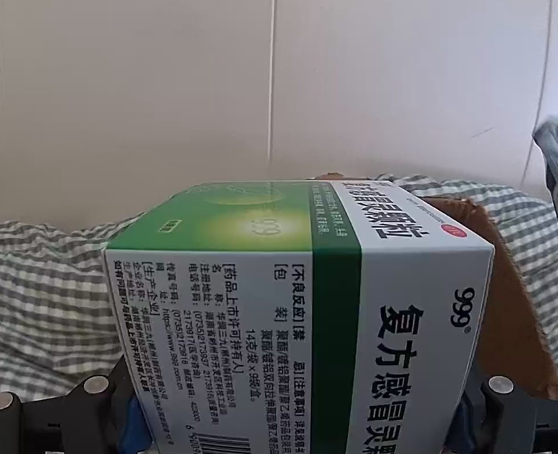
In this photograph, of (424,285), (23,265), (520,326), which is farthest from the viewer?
(23,265)

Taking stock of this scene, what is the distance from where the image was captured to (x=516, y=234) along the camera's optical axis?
1.236 feet

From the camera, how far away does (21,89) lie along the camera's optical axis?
35.3 cm

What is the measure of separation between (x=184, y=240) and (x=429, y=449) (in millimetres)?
83

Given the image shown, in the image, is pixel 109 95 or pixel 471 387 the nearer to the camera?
pixel 471 387

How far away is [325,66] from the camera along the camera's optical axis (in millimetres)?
379

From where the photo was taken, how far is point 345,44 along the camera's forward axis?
36.6 centimetres

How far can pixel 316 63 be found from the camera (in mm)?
376

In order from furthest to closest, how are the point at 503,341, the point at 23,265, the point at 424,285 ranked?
1. the point at 23,265
2. the point at 503,341
3. the point at 424,285

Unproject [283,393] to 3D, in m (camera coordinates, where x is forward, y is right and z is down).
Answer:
(0.073, 0.001, 0.037)

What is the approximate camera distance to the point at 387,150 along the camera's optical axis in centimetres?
43.5

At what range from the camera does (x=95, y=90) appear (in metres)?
0.37

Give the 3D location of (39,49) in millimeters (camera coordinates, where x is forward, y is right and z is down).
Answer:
(332, -308, -221)

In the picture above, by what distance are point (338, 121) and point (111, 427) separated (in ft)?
1.32

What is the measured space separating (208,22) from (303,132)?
175 millimetres

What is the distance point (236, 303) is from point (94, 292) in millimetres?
338

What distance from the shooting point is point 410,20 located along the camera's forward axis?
1.150 ft

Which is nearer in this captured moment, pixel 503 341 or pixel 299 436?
pixel 299 436

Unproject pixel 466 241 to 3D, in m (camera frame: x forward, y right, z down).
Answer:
(0.065, 0.038, 0.003)

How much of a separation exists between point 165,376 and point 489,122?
1.651 ft

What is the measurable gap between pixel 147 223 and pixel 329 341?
53 millimetres

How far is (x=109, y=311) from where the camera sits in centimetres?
34.6
